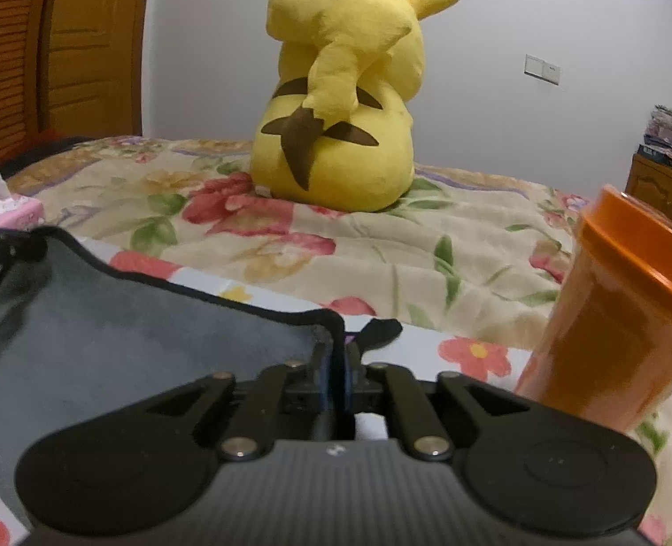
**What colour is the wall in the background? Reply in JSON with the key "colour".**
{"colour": "white"}

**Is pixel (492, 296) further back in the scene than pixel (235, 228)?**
no

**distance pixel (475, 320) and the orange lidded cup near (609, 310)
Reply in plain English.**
Close to 0.188 m.

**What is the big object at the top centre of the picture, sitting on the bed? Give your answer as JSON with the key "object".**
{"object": "plush toy"}

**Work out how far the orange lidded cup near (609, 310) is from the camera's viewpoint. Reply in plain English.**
Somewhere near 0.076 m.

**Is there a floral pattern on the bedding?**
Yes, there is.

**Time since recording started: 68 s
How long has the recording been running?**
The recording has been running for 68 seconds.

